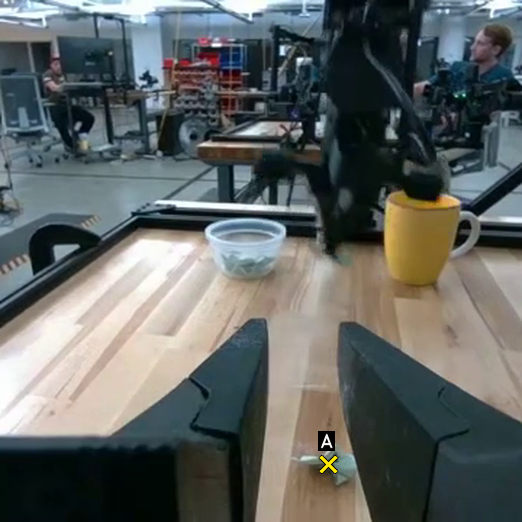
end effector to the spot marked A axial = 15 cm
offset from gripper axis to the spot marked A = 3 cm to the right, 18 cm down
